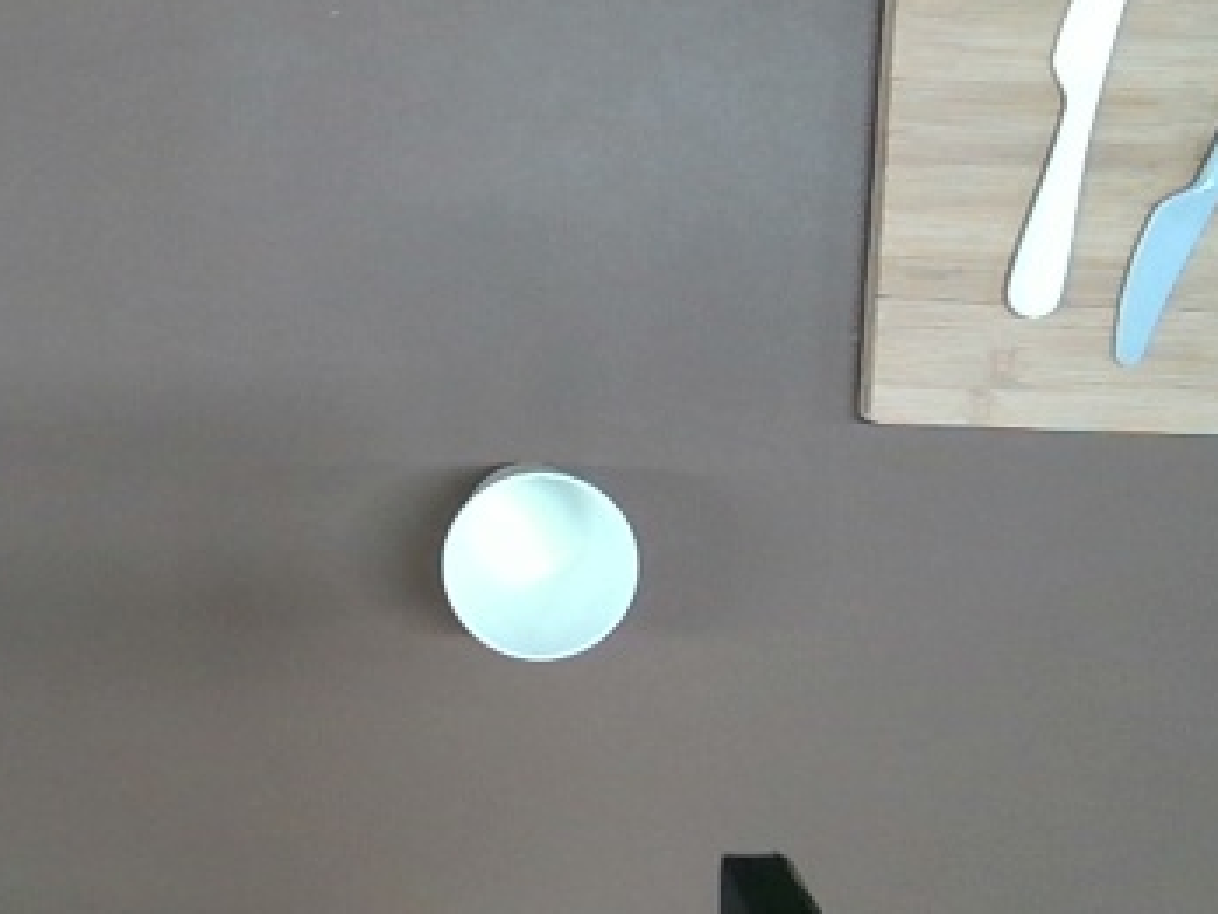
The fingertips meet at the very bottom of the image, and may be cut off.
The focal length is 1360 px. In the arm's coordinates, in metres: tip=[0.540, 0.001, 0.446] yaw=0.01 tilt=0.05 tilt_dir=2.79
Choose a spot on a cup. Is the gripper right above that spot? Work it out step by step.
Cup: at (537, 555)
Going straight down, the gripper lands at: (421, 420)
Offset right in the picture ≈ 0.049 m
Offset up in the picture ≈ -0.056 m
Picture right, in the arm's axes = (cos(yaw), sin(yaw)) = (cos(0.01), sin(0.01)) = (1.000, 0.010)
Picture up, in the arm's axes = (-sin(yaw), cos(yaw)) = (-0.010, 1.000)
Move = offset right * picture right + offset up * picture up = 0.049 * (1.000, 0.010) + (-0.056) * (-0.010, 1.000) = (0.050, -0.056) m
Target = tip + move = (0.540, 0.001) + (0.050, -0.056) = (0.590, -0.055) m
Distance to move = sqrt(0.050^2 + (-0.056)^2) = 0.075 m
Lined up (within 0.02 m)? 0.075 >= 0.02, so no
